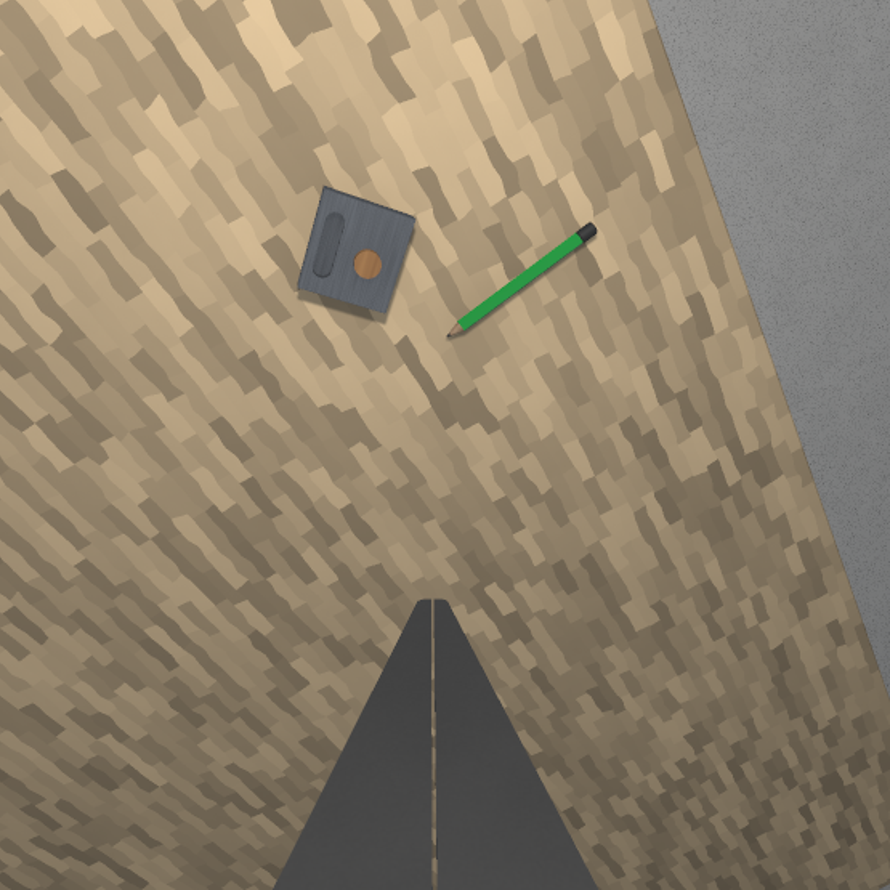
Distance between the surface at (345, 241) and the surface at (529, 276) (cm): 13
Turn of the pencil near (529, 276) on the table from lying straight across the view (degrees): 35
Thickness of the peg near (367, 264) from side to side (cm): 2
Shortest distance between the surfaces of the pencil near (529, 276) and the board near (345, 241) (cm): 5
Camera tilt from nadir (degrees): 28
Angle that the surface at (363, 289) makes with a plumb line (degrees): 90
